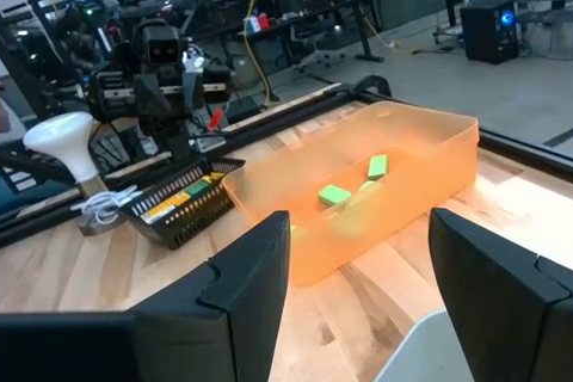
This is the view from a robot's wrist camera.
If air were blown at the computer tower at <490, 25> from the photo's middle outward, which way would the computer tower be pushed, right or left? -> Right.
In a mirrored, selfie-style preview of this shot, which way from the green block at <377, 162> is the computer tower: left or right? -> Left.
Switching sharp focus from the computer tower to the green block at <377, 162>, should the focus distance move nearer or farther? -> Nearer.
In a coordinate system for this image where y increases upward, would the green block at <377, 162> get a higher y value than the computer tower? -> No.
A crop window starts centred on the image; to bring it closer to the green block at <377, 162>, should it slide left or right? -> Right.
